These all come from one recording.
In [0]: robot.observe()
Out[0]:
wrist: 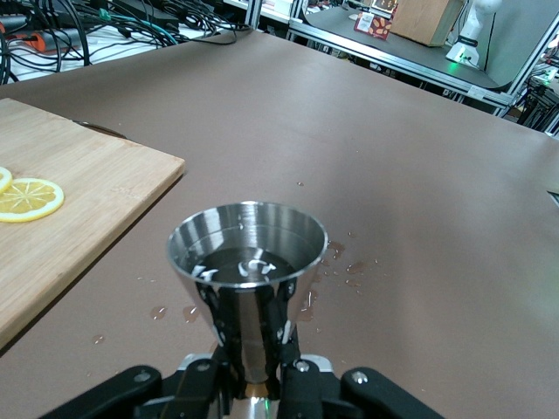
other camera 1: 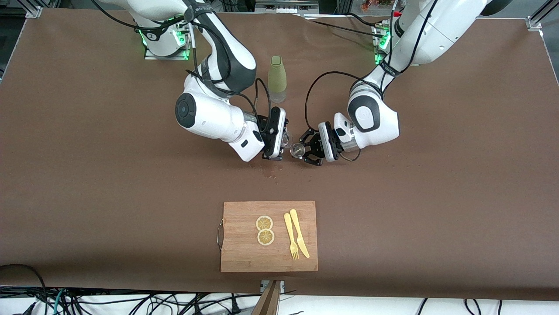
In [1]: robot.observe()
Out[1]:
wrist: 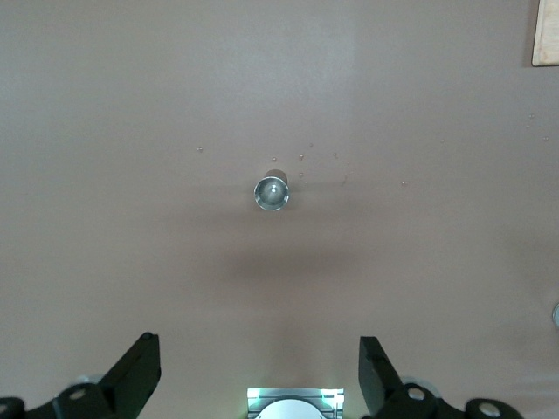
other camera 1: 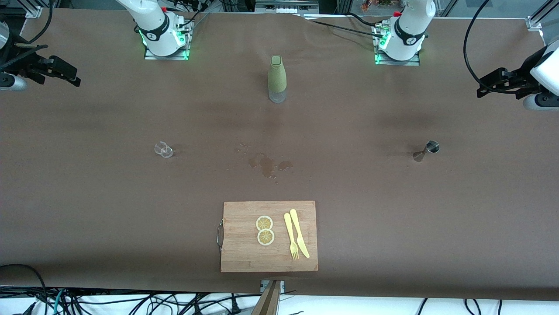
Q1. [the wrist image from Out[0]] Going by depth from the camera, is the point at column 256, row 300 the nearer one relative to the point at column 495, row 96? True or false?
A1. True

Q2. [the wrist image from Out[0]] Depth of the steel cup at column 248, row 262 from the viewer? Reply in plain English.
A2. It's roughly 11.9 cm from the lens.

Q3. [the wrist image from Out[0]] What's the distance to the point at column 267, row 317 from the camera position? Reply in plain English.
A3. The point at column 267, row 317 sits about 9.3 cm away.

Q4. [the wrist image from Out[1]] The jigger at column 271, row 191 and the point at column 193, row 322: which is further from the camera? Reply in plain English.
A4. Probably the point at column 193, row 322.

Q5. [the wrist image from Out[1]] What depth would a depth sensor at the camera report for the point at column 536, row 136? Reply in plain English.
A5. 56.0 cm or so.

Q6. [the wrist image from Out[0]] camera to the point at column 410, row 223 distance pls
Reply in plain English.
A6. Somewhere near 47.6 cm.

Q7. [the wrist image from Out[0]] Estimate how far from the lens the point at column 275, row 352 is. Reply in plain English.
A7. Its depth is about 10.8 cm.

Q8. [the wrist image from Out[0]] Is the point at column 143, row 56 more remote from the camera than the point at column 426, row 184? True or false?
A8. True

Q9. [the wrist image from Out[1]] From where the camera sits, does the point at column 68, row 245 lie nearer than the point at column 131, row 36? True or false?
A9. False

